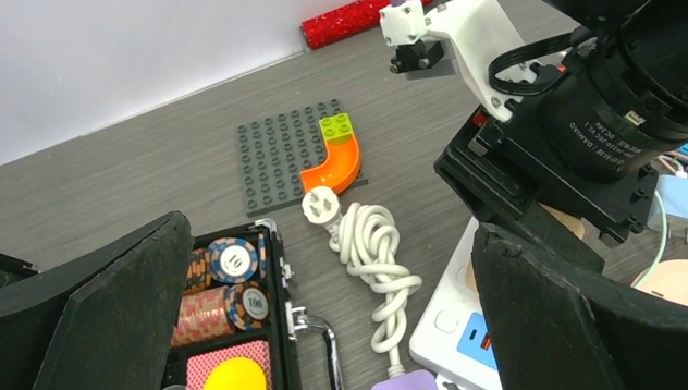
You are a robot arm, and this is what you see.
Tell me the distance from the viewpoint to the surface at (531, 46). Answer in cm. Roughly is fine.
Approximately 22 cm.

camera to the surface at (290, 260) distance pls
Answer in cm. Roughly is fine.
Estimated at 45 cm.

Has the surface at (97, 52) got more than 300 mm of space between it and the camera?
yes

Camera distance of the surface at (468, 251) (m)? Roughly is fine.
It's 0.39 m away.

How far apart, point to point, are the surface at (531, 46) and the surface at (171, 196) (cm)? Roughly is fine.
About 41 cm, straight-line.

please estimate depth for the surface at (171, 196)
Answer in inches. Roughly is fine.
Its depth is about 20 in.

